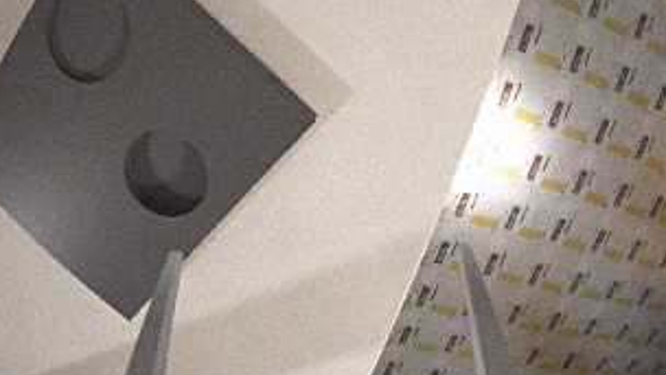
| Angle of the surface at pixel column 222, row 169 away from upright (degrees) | 90 |
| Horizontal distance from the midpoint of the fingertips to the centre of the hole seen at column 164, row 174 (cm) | 8.0 |
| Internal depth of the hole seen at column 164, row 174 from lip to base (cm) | 1.0 |
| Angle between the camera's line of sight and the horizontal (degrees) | 67 |
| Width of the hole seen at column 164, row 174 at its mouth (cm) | 4.4 |
